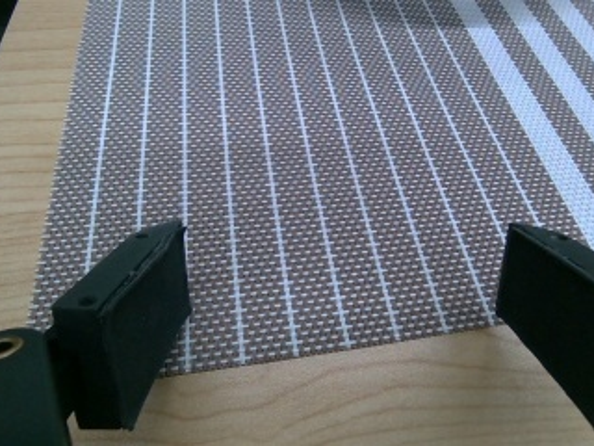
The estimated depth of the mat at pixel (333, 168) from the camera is 13 cm.
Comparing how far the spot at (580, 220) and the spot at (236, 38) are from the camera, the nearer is the spot at (580, 220).
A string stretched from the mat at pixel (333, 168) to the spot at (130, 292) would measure 8 cm.
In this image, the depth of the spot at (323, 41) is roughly 16 cm.
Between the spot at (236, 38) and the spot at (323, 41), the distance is 3 cm.
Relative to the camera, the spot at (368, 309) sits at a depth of 10 cm.
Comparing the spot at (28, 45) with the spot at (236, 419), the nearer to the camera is the spot at (236, 419).
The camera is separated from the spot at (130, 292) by 7 cm.
